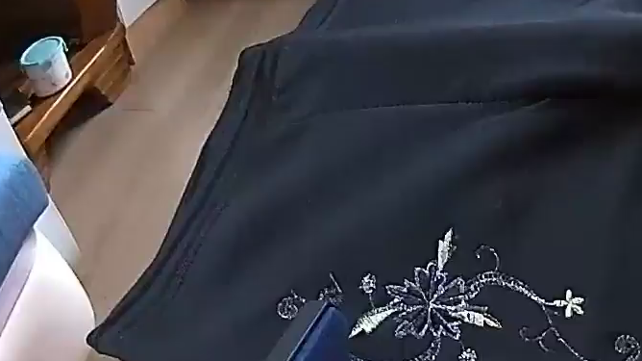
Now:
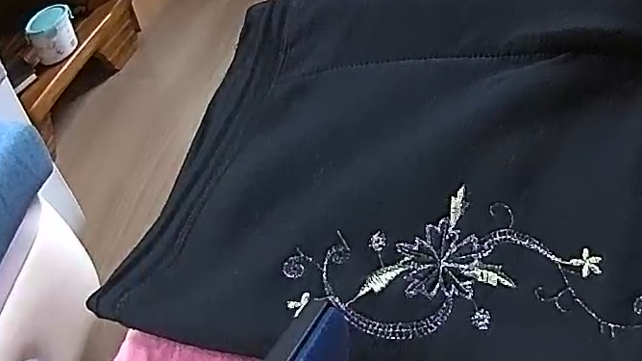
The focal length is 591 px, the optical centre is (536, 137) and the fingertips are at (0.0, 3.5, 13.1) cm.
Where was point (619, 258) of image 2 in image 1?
[601, 299]
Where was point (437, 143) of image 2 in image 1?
[426, 187]
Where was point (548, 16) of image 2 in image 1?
[532, 62]
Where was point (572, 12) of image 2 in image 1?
[556, 58]
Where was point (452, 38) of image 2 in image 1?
[439, 84]
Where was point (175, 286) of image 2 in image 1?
[173, 324]
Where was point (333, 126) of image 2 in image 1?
[325, 170]
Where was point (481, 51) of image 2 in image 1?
[468, 97]
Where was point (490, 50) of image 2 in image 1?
[476, 96]
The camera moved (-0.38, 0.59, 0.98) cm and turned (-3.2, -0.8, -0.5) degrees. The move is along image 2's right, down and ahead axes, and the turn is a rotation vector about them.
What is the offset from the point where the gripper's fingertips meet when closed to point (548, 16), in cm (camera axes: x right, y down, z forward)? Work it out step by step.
Match in image 1: (532, 62)
Lens distortion: too large to triangulate
Depth ≈ 34.5 cm
Right of the camera = (x - centre x) × depth / focal length = (548 - 536) × 34.5 / 591 = 0.7 cm
Down from the camera = (y - centre y) × depth / focal length = (16 - 137) × 34.5 / 591 = -7.1 cm
From the fingertips = (right, down, depth) - fingertips = (0.7, -7.1, 34.5) - (0.0, 3.5, 13.1) = (0.7, -10.6, 21.4) cm
Is that point where the fingertips would close? no
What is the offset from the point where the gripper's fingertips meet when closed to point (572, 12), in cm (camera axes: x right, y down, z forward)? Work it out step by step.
Match in image 1: (556, 58)
Lens distortion: too large to triangulate
Depth ≈ 34.5 cm
Right of the camera = (x - centre x) × depth / focal length = (572 - 536) × 34.5 / 591 = 2.1 cm
Down from the camera = (y - centre y) × depth / focal length = (12 - 137) × 34.5 / 591 = -7.3 cm
From the fingertips = (right, down, depth) - fingertips = (2.1, -7.3, 34.5) - (0.0, 3.5, 13.1) = (2.1, -10.8, 21.4) cm
Is that point where the fingertips would close? no
